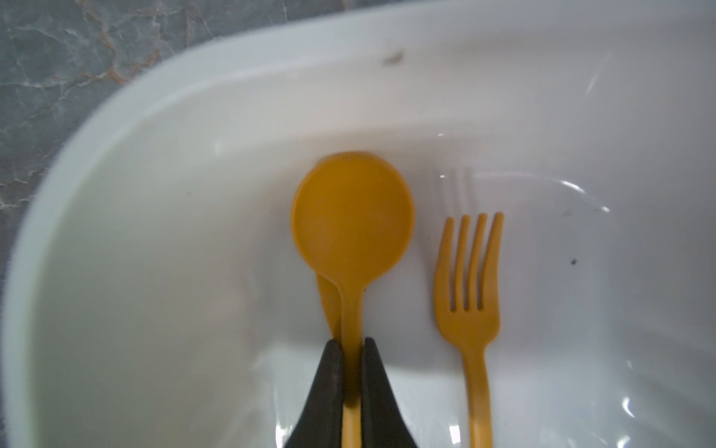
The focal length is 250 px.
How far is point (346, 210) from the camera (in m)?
0.086
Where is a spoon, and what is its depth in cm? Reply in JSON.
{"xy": [351, 209], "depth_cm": 8.6}
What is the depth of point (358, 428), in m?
0.082
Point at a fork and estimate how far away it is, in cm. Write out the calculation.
Location: (468, 325)
Edges: (438, 328), (498, 330)
Apparent size = √((498 - 438)² + (330 - 328)²) = 60 px
Real size ≈ 2.1 cm
Distance from the camera = focal length · real size / apparent size = 250 · 2.1 / 60 = 8.8 cm
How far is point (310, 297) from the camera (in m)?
0.100
